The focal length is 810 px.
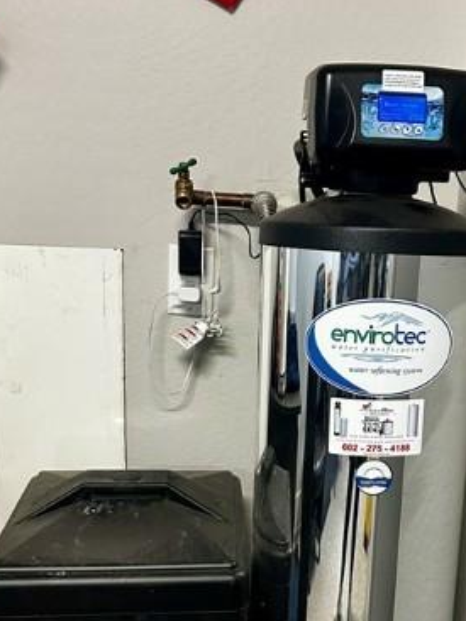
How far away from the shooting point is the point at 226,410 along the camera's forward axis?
144 centimetres

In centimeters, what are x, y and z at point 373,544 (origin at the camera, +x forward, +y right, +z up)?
(102, 18, -30)

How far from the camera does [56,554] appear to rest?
1.09 m

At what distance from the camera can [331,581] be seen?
1.03 meters

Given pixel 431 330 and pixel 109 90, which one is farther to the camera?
pixel 109 90

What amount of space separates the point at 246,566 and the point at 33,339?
1.88 ft

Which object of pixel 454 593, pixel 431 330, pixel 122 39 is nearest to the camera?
pixel 431 330

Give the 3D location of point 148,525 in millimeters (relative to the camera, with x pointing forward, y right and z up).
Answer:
(1180, -125, -317)

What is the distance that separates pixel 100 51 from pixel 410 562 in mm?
936

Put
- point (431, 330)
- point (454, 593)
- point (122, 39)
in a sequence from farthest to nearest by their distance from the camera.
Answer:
point (122, 39), point (454, 593), point (431, 330)

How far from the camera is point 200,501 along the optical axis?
4.08 ft

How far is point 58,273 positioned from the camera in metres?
1.42

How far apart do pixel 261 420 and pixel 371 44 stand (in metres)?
0.68

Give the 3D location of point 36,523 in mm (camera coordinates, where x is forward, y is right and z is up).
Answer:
(1185, -286, -313)

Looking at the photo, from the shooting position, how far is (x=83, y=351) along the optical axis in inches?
56.2

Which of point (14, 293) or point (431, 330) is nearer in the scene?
point (431, 330)

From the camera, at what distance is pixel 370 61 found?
140cm

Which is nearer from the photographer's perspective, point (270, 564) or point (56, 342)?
point (270, 564)

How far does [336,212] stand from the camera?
100 cm

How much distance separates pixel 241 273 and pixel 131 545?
0.52 meters

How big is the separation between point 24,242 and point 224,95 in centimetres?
41

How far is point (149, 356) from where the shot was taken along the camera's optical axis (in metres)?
1.44

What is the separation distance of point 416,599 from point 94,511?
50cm
